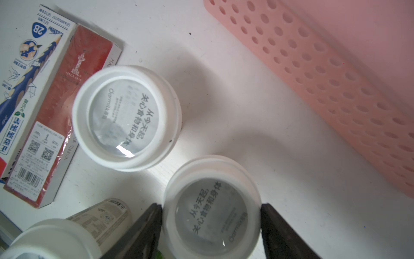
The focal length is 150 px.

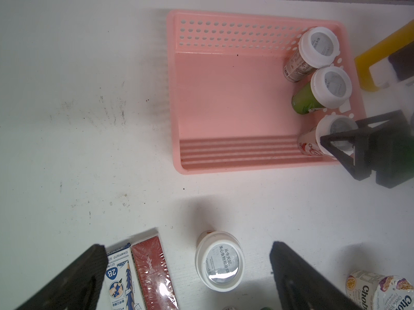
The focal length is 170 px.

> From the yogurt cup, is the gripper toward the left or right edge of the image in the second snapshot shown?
left
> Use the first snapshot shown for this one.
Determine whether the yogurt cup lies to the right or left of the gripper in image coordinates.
left
